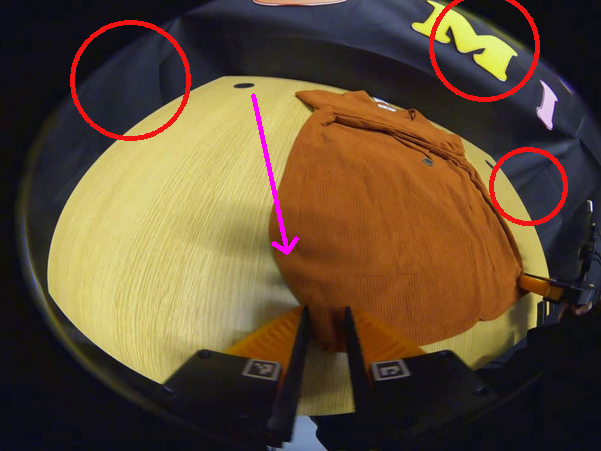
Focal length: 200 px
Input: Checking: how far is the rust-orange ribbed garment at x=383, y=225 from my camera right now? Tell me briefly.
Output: Depth: 184 millimetres.
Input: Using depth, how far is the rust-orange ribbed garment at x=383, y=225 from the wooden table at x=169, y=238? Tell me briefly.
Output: About 202 millimetres.
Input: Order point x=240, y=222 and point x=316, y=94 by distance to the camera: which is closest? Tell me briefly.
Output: Going with point x=240, y=222.
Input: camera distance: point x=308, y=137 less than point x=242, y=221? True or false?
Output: False
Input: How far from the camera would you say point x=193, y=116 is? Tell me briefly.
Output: 272 millimetres, roughly.
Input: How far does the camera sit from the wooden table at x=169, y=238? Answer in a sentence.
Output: That's 152 millimetres.
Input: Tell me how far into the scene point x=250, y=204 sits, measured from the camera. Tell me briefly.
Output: 185 millimetres or so.
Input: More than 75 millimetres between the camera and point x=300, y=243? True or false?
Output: True
